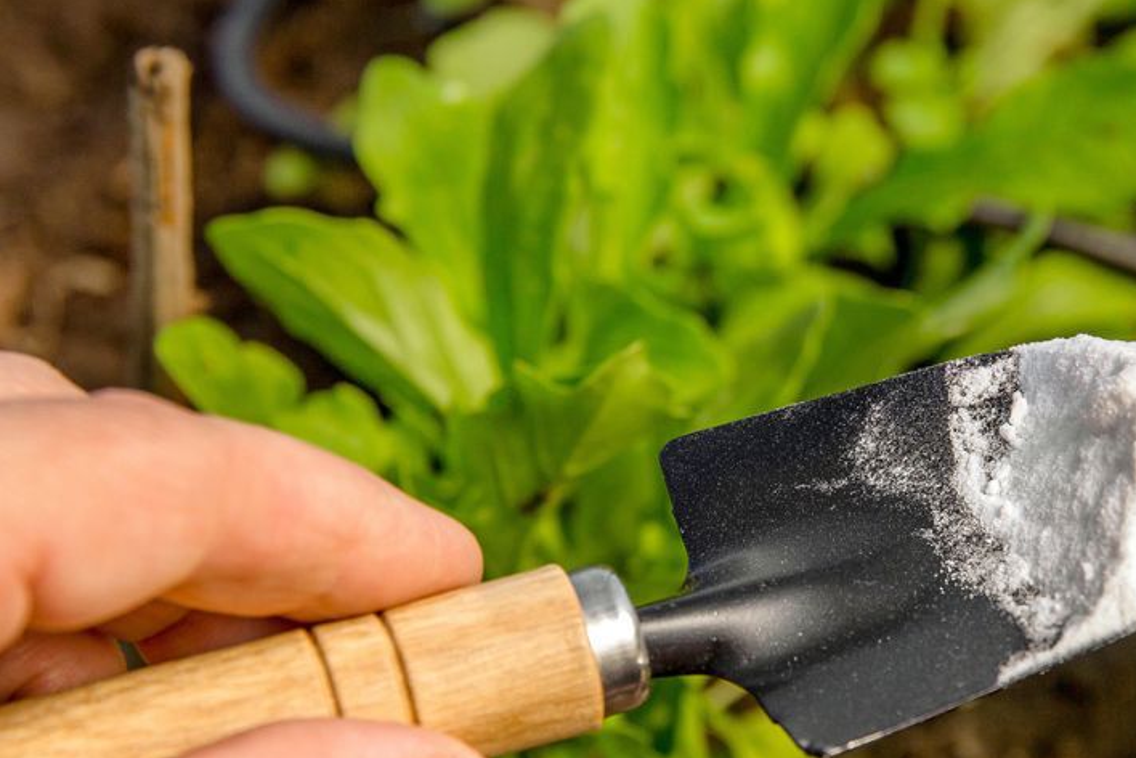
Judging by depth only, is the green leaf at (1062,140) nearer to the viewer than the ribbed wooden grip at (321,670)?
Nope.
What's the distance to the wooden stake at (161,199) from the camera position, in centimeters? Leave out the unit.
40.7
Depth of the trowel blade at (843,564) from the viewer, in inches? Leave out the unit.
13.8
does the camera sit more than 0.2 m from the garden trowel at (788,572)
Yep.
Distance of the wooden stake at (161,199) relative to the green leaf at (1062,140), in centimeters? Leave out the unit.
17.7
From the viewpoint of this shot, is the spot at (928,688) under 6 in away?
Nope.
